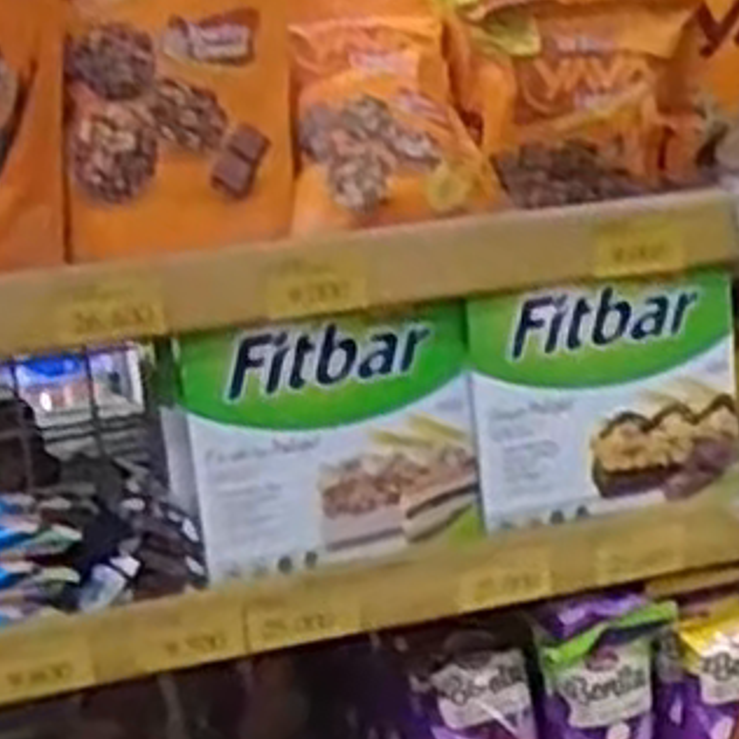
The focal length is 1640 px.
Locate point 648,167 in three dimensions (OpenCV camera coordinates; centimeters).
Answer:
(15.0, -10.8, 88.7)

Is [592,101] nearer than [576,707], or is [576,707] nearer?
[592,101]

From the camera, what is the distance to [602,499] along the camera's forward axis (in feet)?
2.95

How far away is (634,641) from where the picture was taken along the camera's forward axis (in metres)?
0.91

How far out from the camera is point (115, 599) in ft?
2.79

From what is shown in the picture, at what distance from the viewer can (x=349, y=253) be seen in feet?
2.80

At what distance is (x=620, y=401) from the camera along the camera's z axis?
0.89 metres

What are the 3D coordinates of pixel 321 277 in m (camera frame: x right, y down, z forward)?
(-0.024, -0.047, 0.853)

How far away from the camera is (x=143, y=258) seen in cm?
82.5

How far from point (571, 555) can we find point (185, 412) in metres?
0.22

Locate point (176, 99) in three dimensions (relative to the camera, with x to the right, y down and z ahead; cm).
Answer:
(-9.6, -13.4, 83.7)

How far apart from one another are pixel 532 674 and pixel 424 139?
1.031ft

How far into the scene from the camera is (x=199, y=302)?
0.83m

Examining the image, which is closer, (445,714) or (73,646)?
(73,646)

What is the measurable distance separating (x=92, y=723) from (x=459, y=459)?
322 mm

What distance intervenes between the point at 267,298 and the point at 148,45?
13.6 cm

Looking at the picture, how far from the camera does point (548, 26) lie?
81.5cm

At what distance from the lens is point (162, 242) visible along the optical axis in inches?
34.16

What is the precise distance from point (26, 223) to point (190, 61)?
0.11 meters

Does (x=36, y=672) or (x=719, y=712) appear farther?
(x=719, y=712)

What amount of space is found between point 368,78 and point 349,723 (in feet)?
1.80
